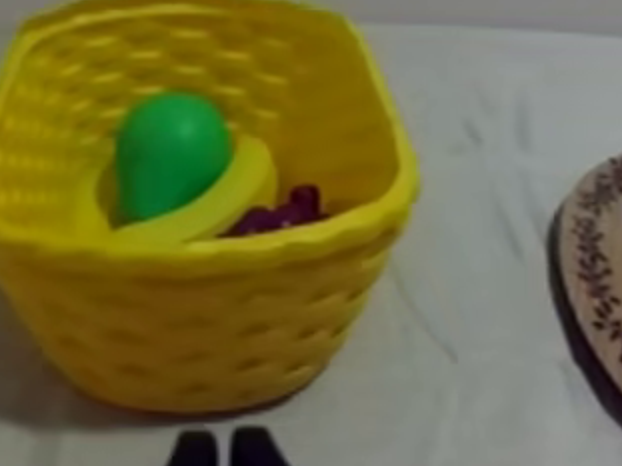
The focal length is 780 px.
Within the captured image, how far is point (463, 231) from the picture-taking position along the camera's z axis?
1.435 feet

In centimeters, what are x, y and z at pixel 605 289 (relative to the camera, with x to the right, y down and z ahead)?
(15.8, 2.8, 39.2)

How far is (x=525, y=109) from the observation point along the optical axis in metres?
0.548

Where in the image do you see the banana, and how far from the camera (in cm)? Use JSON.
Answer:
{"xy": [215, 203], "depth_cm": 37.8}

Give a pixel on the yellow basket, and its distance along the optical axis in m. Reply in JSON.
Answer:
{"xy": [193, 311], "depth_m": 0.271}

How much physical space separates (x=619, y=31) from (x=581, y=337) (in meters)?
0.404

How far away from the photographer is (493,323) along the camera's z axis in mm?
382

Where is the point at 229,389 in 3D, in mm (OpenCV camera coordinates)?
(-33, 64, 314)

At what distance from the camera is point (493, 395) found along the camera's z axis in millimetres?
347

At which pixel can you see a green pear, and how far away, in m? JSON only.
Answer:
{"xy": [173, 151], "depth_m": 0.378}

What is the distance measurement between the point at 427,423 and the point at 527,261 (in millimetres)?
128

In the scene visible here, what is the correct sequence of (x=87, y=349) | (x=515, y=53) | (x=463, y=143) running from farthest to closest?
(x=515, y=53), (x=463, y=143), (x=87, y=349)

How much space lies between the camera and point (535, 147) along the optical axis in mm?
507

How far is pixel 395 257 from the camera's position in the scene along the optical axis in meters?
0.421

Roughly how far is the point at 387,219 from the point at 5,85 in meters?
0.205

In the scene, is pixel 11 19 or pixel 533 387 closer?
pixel 533 387

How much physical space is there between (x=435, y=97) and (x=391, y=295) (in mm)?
213

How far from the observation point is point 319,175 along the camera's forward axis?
0.409 meters

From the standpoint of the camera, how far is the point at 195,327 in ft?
0.912

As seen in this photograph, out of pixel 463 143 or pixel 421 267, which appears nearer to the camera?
pixel 421 267
